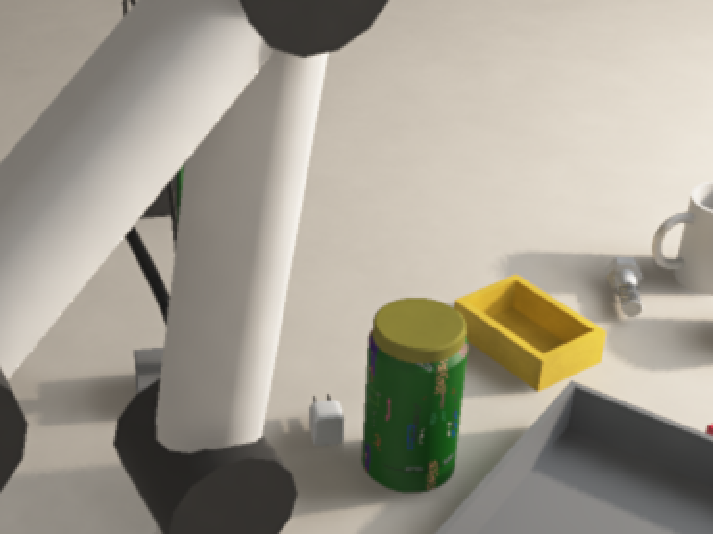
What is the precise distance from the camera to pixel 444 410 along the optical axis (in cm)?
97.7

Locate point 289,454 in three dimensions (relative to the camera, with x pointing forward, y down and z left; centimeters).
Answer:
(105.8, 16.4, 5.8)

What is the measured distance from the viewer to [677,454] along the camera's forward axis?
3.441 ft

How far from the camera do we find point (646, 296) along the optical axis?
128.4 cm

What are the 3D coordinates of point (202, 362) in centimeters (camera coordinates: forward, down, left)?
(75.0, 5.9, 9.5)

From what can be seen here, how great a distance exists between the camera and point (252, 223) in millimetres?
705

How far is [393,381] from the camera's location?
959mm

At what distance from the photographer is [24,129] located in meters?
1.568

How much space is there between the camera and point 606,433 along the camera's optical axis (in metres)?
1.080

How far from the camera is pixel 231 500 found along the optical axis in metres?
0.788

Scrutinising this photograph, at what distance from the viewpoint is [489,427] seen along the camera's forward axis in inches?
43.33
